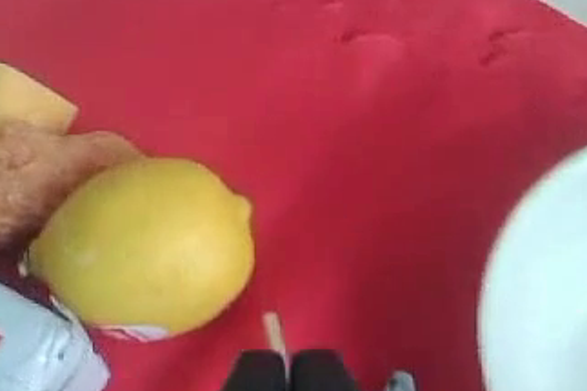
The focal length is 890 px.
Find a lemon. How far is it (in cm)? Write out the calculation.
Pixel: (146, 253)
Opposite edges: (91, 324), (211, 171)
Apparent size = √((211 - 91)² + (324 - 171)²) = 194 px
Actual size ≈ 5.7 cm
Distance = focal length · actual size / apparent size = 890 · 5.7 / 194 = 26.1 cm
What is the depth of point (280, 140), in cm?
31.9
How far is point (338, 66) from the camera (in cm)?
33.1
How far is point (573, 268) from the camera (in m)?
0.268
